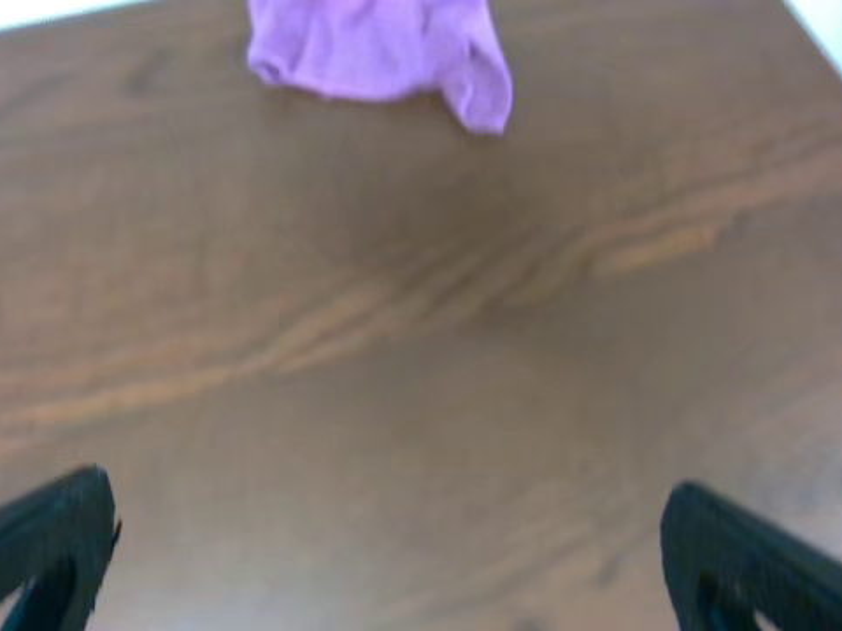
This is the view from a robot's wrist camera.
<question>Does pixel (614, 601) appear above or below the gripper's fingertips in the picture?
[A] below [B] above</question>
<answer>A</answer>
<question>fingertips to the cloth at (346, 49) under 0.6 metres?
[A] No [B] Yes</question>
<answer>B</answer>
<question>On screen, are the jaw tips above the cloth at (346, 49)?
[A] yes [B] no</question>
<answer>B</answer>
